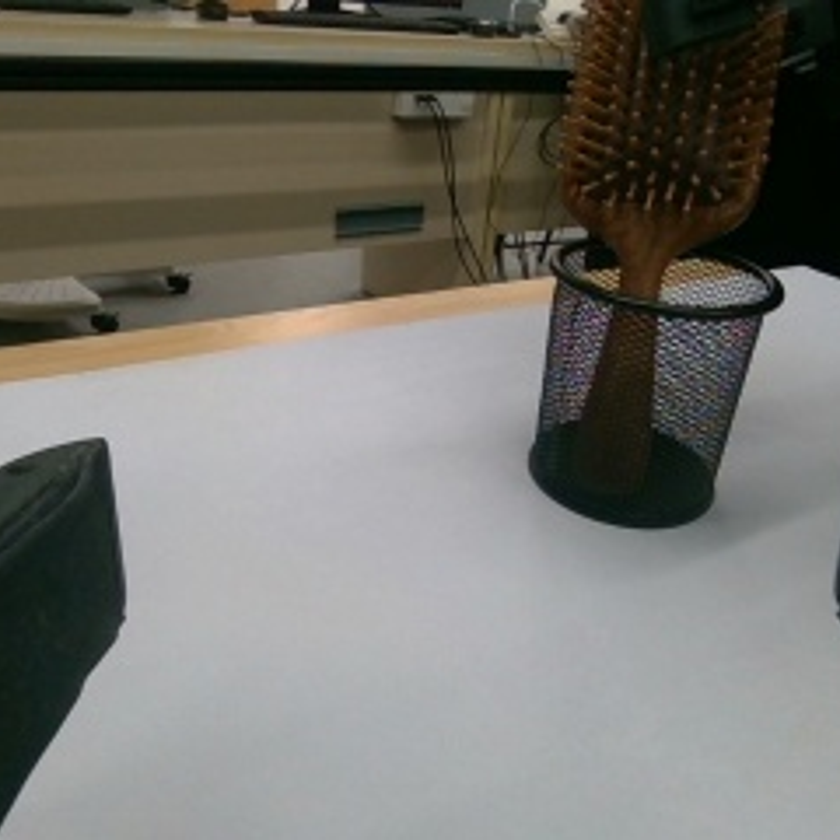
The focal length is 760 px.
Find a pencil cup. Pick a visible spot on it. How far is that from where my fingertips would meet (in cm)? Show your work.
Where the fingertips would meet: pixel (461, 470), depth ≈ 11.4 cm
Pencil cup: pixel (645, 358), depth ≈ 28.0 cm
Forward = object depth − fingertip depth = 28.0 − 11.4 = 16.6 cm
Right of the fingertips ≈ 8.2 cm
Down from the fingertips ≈ -3.0 cm
Total distance = √(forward² + right² + down²) = √(16.6² + 8.2² + (-3.0)²) = 18.8 cm
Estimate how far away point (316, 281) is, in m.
2.295
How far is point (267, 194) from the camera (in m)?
1.469
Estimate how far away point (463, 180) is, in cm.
164.3
